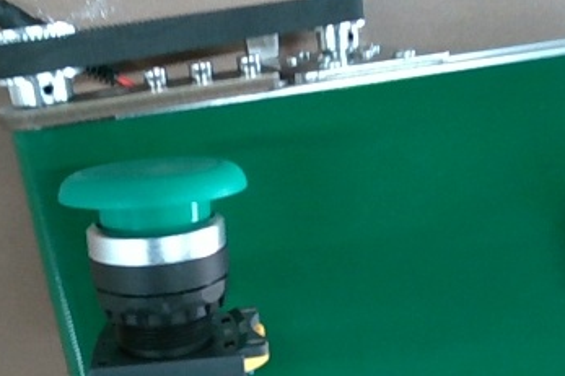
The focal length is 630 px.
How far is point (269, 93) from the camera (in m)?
0.186
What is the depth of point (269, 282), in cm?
20.3
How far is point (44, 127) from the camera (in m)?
0.179
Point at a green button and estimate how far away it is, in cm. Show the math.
Pixel: (157, 196)
Edges: (59, 196), (227, 196)
Size in pixels = 227 - 59 = 168 px
Physical size ~ 3.4 cm
Distance = focal length * physical size / size in pixels = 630 * 3.4 / 168 = 12.8 cm
